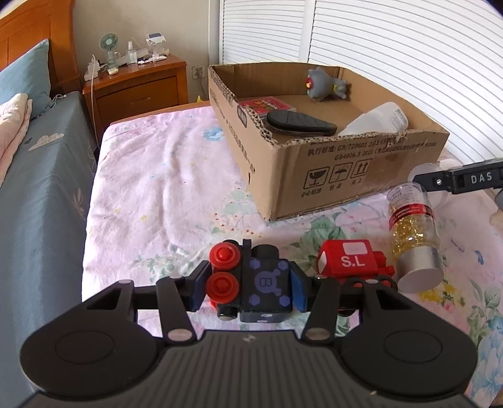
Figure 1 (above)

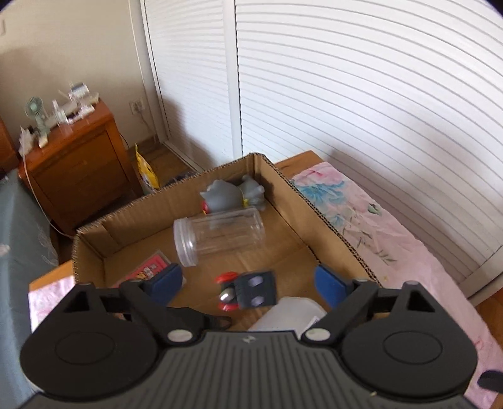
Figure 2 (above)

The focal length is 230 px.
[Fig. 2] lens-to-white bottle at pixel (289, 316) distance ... 6 inches
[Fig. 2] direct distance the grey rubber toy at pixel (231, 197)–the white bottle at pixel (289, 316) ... 6 inches
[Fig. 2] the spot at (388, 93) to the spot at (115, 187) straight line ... 43 inches
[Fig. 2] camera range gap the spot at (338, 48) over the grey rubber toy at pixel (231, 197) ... 2 inches
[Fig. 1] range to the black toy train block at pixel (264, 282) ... 5 inches
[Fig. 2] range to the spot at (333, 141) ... 18 inches
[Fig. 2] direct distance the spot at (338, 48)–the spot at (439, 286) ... 16 inches
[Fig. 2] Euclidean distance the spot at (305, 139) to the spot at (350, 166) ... 5 inches
